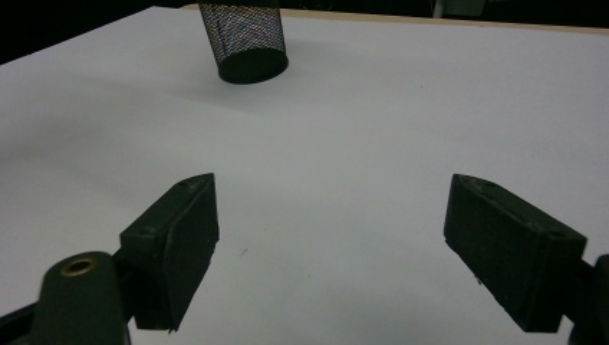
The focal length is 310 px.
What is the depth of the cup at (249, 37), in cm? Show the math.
Physical size ≈ 7.5 cm
Opposite edges: (210, 44), (281, 33)
Apparent size = √((281 − 210)² + (44 − 33)²) = 72 px
Distance from the camera = focal length × physical size / apparent size = 310 × 7.5 / 72 = 32.3 cm
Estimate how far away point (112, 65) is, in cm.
41.6
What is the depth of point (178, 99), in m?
0.33
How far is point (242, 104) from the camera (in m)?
0.31
